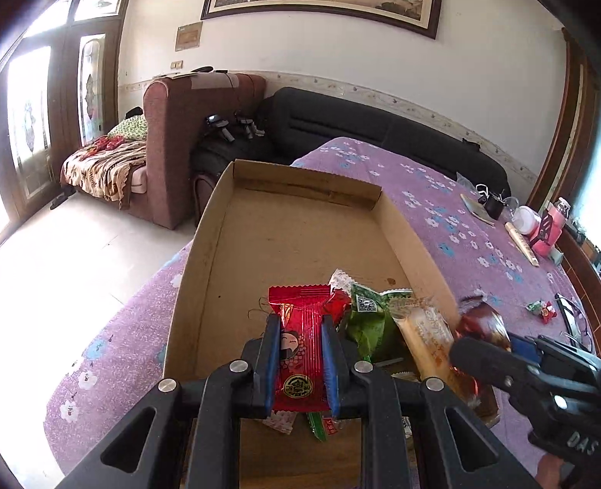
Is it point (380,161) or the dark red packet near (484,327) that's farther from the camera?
I think point (380,161).
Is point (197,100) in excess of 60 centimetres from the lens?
yes
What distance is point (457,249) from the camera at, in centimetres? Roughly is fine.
Roughly 31 centimetres from the viewpoint.
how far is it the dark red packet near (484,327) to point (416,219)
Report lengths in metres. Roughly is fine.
Roughly 0.28 metres in a straight line.
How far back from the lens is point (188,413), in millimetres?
58 millimetres.
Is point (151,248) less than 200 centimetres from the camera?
yes
